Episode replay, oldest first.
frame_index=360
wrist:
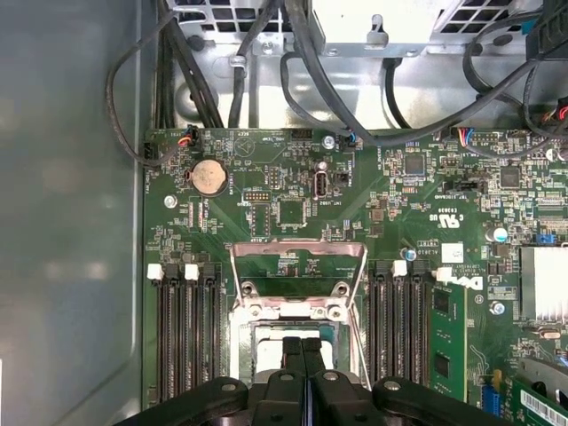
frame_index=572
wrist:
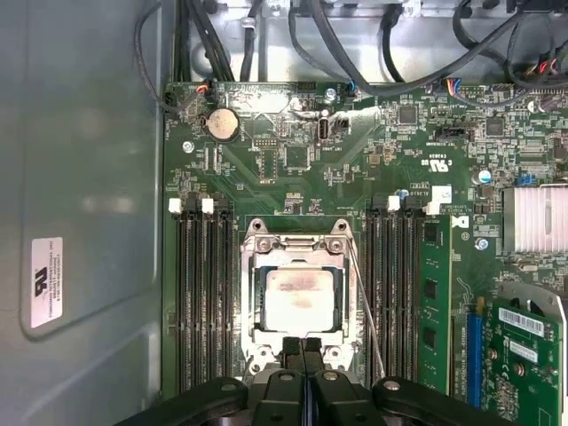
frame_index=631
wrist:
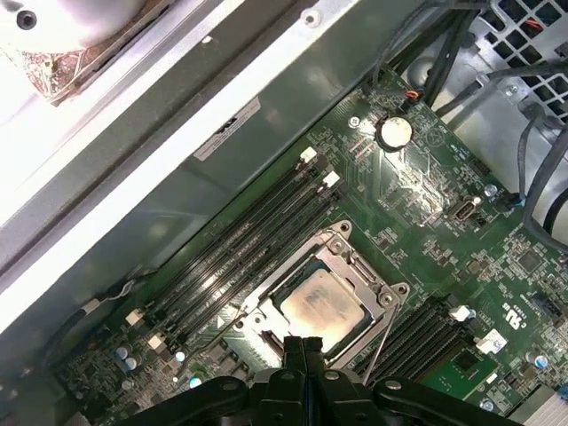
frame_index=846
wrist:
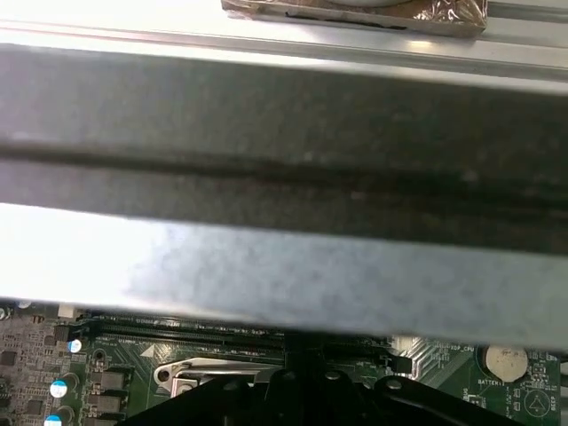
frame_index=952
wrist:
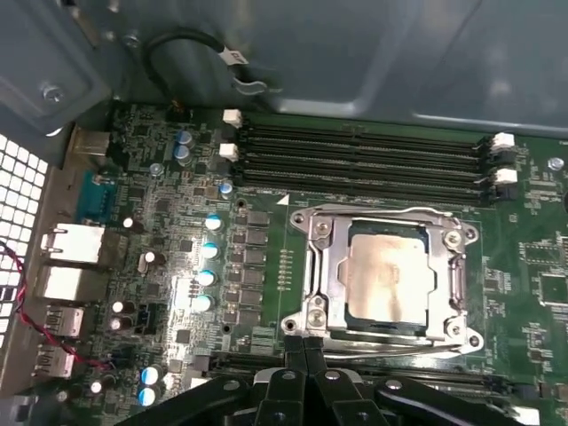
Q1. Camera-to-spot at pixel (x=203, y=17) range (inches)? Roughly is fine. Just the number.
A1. 6

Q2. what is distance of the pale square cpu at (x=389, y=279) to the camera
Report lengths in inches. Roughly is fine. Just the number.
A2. 7

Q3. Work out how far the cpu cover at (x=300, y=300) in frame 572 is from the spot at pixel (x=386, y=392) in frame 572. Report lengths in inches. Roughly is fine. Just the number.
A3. 5

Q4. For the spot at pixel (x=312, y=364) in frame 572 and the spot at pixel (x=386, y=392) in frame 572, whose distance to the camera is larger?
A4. spot at pixel (x=312, y=364) in frame 572

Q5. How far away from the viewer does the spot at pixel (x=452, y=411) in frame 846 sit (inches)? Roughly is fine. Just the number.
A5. 3

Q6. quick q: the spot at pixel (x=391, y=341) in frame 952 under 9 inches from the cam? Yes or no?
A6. Yes.

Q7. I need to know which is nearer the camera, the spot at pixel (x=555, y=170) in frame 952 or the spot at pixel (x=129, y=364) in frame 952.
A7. spot at pixel (x=129, y=364) in frame 952

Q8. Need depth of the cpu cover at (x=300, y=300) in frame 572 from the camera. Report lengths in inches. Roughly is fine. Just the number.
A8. 9

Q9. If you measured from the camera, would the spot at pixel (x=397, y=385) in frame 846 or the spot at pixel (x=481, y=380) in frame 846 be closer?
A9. spot at pixel (x=397, y=385) in frame 846

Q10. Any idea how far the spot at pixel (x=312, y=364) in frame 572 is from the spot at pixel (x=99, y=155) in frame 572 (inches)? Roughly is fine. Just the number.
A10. 5

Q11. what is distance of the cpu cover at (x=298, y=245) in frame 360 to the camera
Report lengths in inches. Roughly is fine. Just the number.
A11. 8

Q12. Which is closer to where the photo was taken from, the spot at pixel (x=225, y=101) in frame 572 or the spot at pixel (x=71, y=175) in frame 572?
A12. spot at pixel (x=71, y=175) in frame 572

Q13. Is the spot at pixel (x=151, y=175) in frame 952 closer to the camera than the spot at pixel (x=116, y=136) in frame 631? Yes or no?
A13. No.

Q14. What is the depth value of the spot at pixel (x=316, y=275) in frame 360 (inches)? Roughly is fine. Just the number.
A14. 8

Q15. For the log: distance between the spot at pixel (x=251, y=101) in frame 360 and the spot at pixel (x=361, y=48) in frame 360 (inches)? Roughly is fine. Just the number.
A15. 4

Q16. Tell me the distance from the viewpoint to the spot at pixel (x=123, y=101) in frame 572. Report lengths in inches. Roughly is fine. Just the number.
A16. 7

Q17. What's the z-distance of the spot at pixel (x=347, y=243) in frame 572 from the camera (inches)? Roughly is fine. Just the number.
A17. 9

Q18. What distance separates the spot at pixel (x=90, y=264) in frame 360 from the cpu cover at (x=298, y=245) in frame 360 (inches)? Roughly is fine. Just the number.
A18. 4

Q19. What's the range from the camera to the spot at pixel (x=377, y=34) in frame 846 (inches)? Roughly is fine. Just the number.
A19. 8

